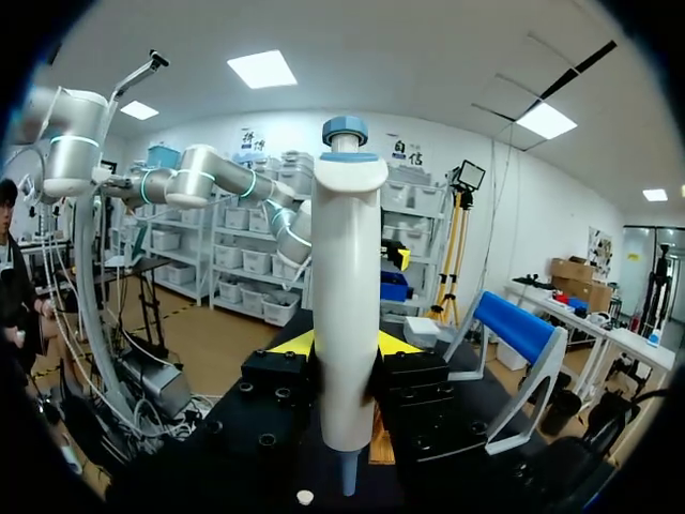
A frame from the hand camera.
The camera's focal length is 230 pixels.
The depth of the point at 488,352 is 1.99 m.
The depth of the point at 263,300 is 2.07 m.
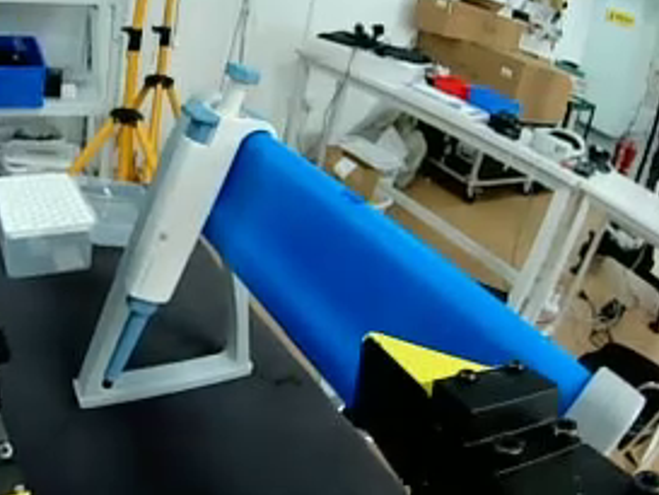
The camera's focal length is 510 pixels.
The depth of the point at 187,491 is 0.35 m.
The depth of the pipette at 177,213 is 0.26 m.
